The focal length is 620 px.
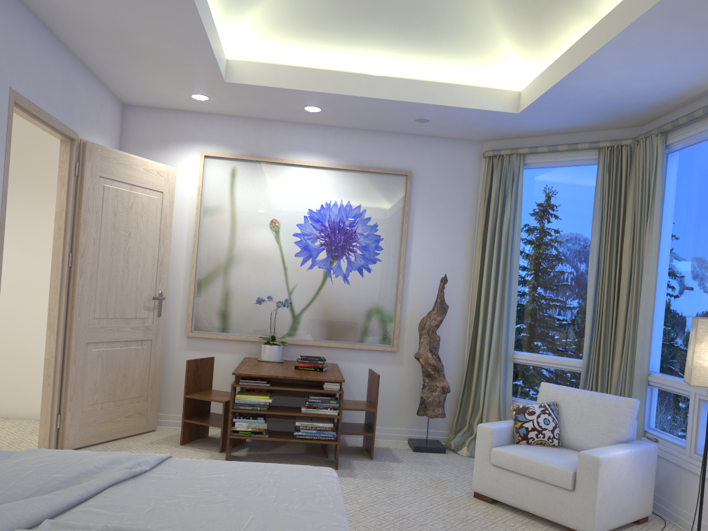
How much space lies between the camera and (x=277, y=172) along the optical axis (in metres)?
4.99

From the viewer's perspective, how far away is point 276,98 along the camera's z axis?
14.5 feet

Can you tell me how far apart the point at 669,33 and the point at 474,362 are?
277 centimetres

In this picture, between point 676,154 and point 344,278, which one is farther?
point 344,278

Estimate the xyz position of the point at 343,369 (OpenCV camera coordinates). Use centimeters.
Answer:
(-8, 84, 499)

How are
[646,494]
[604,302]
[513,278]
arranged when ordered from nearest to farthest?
1. [646,494]
2. [604,302]
3. [513,278]

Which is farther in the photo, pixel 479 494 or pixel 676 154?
pixel 676 154

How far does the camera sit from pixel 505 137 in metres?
4.97

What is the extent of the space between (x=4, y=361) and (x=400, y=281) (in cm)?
315

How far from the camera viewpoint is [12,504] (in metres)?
1.61

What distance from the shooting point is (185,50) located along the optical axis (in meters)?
3.65

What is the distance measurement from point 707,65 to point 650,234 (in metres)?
1.15

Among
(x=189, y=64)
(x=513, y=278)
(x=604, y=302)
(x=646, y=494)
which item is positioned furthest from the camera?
(x=513, y=278)

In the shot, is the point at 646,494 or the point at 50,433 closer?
the point at 646,494

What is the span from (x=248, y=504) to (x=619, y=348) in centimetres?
319

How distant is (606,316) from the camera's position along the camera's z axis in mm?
4388

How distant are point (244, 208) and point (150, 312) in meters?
1.09

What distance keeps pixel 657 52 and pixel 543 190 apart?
1781 millimetres

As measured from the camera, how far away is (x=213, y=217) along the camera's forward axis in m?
4.94

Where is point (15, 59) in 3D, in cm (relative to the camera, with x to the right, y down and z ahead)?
(-168, -101, 313)

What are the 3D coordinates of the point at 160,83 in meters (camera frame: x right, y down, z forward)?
(-1.32, -1.24, 4.30)

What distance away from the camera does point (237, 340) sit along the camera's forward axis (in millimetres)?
4929

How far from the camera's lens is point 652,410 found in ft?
12.8
